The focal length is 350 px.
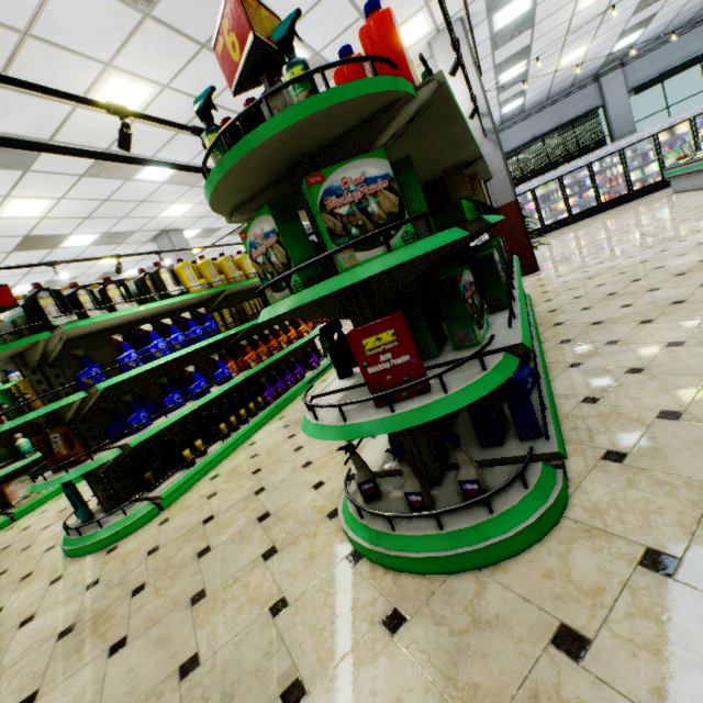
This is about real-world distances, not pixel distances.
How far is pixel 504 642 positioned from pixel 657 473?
3.37 ft

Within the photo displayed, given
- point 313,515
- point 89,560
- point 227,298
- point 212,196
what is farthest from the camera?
point 227,298

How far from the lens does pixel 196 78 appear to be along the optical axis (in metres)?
5.32

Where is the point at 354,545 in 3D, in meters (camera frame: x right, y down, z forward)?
(0.01, 1.02, 1.85)

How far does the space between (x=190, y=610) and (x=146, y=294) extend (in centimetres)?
336

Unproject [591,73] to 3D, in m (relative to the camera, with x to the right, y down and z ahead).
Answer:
(9.05, -10.50, 13.26)

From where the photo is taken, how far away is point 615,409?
6.93 ft

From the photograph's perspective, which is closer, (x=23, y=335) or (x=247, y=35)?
(x=247, y=35)

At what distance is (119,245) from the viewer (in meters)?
10.6

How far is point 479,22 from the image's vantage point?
22.9ft

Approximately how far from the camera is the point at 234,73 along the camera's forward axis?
1.55 metres

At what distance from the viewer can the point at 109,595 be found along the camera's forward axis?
2387 millimetres

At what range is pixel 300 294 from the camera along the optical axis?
1424 millimetres

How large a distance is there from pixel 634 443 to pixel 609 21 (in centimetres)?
1322

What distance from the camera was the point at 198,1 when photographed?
4.16 m

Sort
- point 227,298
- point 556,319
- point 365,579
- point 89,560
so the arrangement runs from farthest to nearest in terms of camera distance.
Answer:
point 227,298, point 556,319, point 89,560, point 365,579

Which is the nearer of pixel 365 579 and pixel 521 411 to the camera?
pixel 365 579

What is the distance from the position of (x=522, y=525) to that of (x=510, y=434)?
2.12 ft

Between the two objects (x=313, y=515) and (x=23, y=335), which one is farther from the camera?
(x=23, y=335)

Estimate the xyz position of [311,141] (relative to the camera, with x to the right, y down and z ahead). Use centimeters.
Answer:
(-16, -85, 142)

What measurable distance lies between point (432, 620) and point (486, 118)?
27.0ft

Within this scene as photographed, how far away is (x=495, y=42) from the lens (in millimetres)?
8008

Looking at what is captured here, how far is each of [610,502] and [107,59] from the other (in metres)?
6.66
